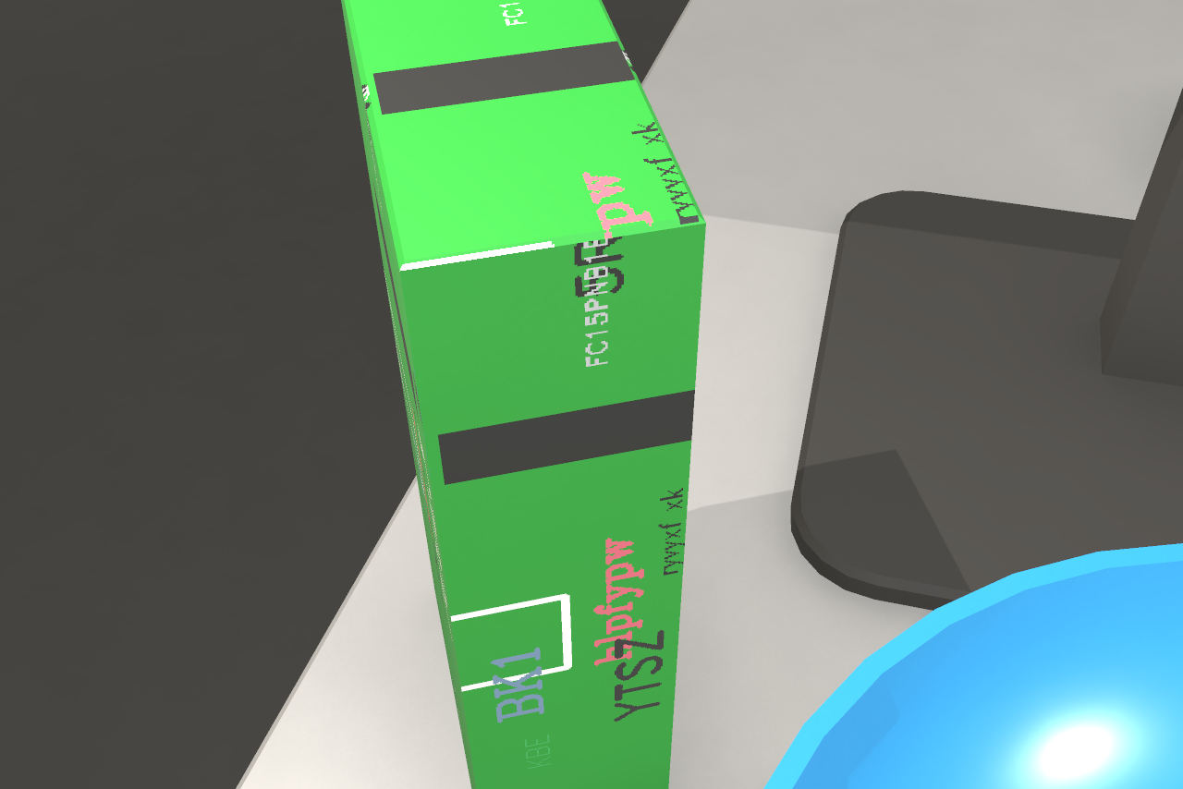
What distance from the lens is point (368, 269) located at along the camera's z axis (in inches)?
63.80

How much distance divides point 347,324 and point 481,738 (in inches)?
52.91

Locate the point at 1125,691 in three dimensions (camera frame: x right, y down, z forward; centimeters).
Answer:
(7.7, 4.3, 19.3)

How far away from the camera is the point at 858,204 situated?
45.3 cm

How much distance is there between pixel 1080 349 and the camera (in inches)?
15.78

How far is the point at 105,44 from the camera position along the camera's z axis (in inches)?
78.10

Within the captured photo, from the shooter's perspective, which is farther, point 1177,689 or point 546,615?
point 546,615

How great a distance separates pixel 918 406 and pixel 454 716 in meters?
0.16

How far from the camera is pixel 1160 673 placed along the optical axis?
0.19 metres

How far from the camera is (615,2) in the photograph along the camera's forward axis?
6.745 ft

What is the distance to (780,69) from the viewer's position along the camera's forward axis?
527 millimetres

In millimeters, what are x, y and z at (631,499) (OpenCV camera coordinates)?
(6, 16, 203)

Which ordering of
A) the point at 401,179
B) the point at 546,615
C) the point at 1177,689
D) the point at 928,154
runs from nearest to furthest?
the point at 401,179, the point at 1177,689, the point at 546,615, the point at 928,154

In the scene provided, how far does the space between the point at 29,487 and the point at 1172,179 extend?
128.0cm

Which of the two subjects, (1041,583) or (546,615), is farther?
(546,615)

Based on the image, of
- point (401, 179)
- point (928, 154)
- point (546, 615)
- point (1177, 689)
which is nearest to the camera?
point (401, 179)

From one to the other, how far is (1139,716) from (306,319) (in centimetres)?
143.4

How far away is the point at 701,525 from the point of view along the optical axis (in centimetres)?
36.8

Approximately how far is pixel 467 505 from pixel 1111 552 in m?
0.09

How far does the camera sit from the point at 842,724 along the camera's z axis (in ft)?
0.57

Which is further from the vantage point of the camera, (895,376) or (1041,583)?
(895,376)

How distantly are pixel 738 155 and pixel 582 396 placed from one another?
0.32 meters

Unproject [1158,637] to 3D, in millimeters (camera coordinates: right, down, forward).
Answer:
(82, 35, 193)
